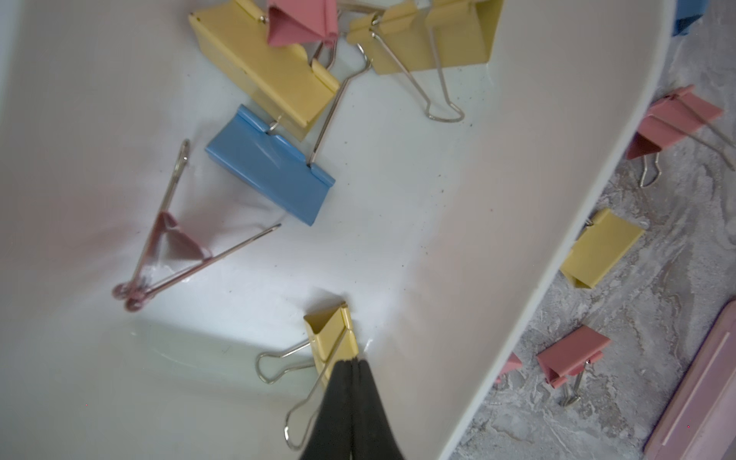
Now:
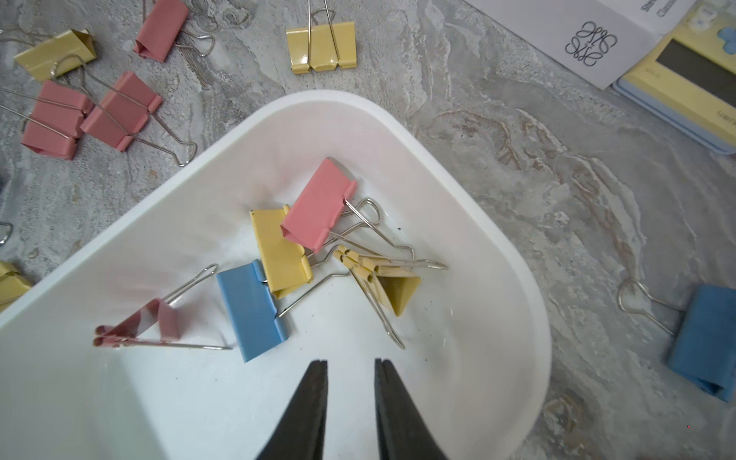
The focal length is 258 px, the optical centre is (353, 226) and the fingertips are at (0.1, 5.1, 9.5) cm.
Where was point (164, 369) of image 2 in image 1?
[211, 290]
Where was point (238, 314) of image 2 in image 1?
[266, 180]
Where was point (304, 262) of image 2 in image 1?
[317, 68]
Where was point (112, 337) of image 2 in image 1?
[137, 295]
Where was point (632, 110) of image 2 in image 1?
out of view
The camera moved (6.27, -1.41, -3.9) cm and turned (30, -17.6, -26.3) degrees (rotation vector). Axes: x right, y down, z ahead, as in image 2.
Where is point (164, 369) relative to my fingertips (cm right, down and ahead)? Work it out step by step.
In image 1: (211, 290)
Lens distortion: small
Corrected for the turn = (211, 290) rotated by (-30, 17.6, 26.3) degrees = (235, 376)
Shift in x = 235 − 164 = 71 px
Pixels from centre = 235 − 353 = -118 px
Depth = (focal length × move right − pixels from centre × move ahead) ÷ shift = (258 × 6.27 − (-118) × (-3.9)) ÷ 71 = (1617.66 − 460.2) ÷ 71 = 1157.46 ÷ 71 = 16.3 cm
Right of the camera ≈ -12.0 cm
Down from the camera ≈ 8.5 cm
Offset = (right, down, depth) − fingertips = (-12.0, 8.5, 16.3) − (0.1, 5.1, 9.5) = (-12.1, 3.4, 6.8) cm
Between the fingers? no
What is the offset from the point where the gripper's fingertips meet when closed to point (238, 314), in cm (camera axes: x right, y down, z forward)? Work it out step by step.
In image 1: (266, 180)
Lens distortion: small
Corrected for the turn = (266, 180) rotated by (-30, 17.6, 26.3) degrees = (344, 299)
Shift in x = 344 − 238 = 106 px
Pixels from centre = 344 − 353 = -9 px
Depth = (focal length × move right − pixels from centre × move ahead) ÷ shift = (258 × 6.27 − (-9) × (-3.9)) ÷ 106 = (1617.66 − 35.1) ÷ 106 = 1582.56 ÷ 106 = 14.9 cm
Right of the camera ≈ -6.6 cm
Down from the camera ≈ 4.8 cm
Offset = (right, down, depth) − fingertips = (-6.6, 4.8, 14.9) − (0.1, 5.1, 9.5) = (-6.7, -0.3, 5.4) cm
Between the fingers? no
